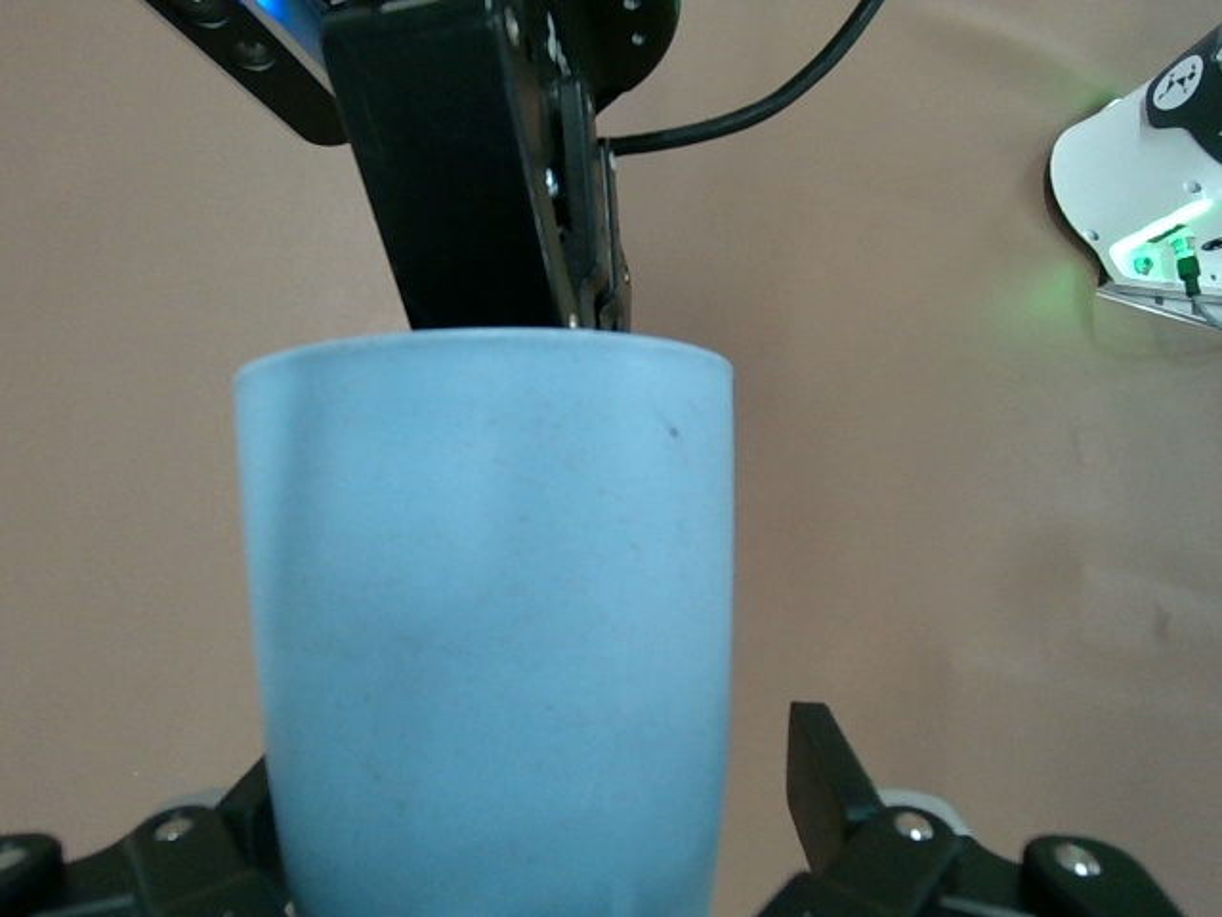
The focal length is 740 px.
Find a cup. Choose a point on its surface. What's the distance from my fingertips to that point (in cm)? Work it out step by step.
Where the fingertips would meet: at (570, 746), depth ≈ 16.4 cm
Cup: at (489, 511), depth ≈ 9.0 cm
Ahead = object depth − fingertip depth = 9.0 − 16.4 = -7.4 cm
Right of the fingertips ≈ -0.5 cm
Down from the fingertips ≈ -5.7 cm
Total distance = √(ahead² + right² + down²) = √((-7.4)² + (-0.5)² + (-5.7)²) = 9.4 cm
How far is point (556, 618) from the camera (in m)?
0.09
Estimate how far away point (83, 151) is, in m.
0.47
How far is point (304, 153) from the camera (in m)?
0.50
